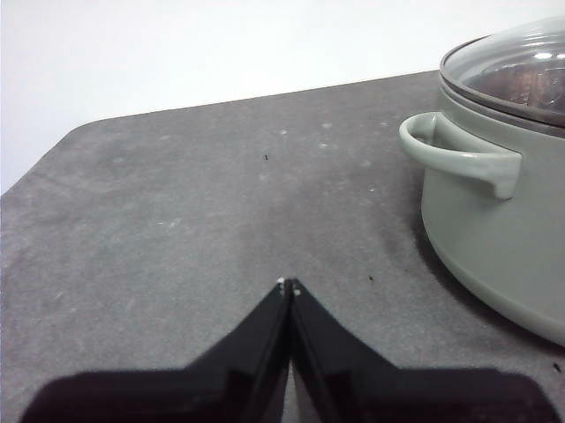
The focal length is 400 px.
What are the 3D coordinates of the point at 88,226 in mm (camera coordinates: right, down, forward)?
(-212, 15, 426)

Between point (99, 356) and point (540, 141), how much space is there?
0.291 metres

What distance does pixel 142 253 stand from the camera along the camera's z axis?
370mm

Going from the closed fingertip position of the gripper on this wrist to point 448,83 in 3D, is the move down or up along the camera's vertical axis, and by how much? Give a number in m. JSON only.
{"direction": "up", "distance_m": 0.103}

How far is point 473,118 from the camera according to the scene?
0.698 ft

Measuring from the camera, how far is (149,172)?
0.523m

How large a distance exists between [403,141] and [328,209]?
17.8 cm

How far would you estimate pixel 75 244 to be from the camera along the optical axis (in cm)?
39.8

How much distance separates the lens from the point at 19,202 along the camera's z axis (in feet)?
1.628

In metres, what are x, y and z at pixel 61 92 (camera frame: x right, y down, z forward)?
(-0.411, -0.217, 0.728)

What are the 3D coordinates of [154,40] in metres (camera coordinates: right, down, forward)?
(-0.233, -0.296, 0.695)

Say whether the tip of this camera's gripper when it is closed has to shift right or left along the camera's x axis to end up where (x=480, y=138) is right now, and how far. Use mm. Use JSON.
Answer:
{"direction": "right", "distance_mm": 100}

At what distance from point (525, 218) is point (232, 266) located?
0.219m

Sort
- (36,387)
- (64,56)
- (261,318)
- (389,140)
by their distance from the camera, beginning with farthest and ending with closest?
(64,56), (389,140), (36,387), (261,318)

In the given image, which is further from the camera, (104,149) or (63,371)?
(104,149)

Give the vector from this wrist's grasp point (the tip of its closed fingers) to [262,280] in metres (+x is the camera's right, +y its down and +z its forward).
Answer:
(-0.021, 0.028, 0.185)

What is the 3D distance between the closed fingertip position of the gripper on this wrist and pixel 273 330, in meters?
0.038

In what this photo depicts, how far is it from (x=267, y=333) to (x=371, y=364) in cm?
2.5

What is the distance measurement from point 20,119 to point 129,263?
568mm

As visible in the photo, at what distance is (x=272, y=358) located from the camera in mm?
93

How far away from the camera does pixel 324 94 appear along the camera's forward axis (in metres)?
0.710

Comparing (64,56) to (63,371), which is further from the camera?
(64,56)

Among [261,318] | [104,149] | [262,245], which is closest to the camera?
[261,318]

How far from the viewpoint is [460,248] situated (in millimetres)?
248

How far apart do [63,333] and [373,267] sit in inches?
9.38

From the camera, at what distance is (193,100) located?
0.753 metres

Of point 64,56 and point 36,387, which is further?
point 64,56
